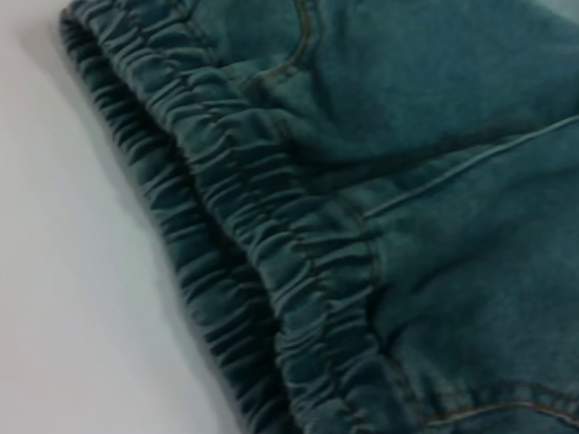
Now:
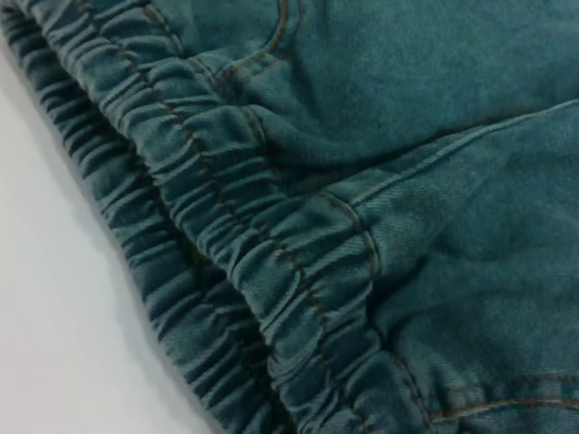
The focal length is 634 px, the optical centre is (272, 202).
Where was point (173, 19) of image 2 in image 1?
[209, 33]
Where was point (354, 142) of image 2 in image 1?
[365, 144]
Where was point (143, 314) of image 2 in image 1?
[175, 283]
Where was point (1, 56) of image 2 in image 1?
[60, 62]
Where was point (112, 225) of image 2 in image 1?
[153, 207]
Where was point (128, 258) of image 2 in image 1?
[165, 235]
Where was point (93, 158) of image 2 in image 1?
[138, 148]
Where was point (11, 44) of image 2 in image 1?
[70, 51]
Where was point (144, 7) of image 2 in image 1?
[184, 23]
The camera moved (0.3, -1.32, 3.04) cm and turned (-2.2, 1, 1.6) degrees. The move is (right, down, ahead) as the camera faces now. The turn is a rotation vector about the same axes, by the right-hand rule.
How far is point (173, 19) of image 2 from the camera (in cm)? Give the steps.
Match in image 1: (209, 33)
Lens distortion: small
Without the rotation = (209, 33) rotated by (2.2, -1, -1.6) degrees = (192, 8)
Disparity in x = 192 − 173 = 19 px
Pixels from centre = 192 − 272 = -80 px
Depth = (focal length × move right − pixels from centre × move ahead) / disparity = (634 × 0.3 − (-80) × 3.04) / 19 = (190.2 − (-243.2)) / 19 = 433.4 / 19 = 22.8 cm
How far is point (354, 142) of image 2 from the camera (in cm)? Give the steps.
Match in image 1: (365, 144)
Lens distortion: small
Without the rotation = (365, 144) rotated by (2.2, -1, -1.6) degrees = (352, 117)
Disparity in y = 117 − 142 = -25 px
Pixels from centre = 117 − 202 = -85 px
Depth = (focal length × move down − pixels from centre × move ahead) / disparity = (634 × (-1.32) − (-85) × 3.04) / (-25) = (-836.88 − (-258.4)) / (-25) = -578.48 / (-25) = 23.1 cm
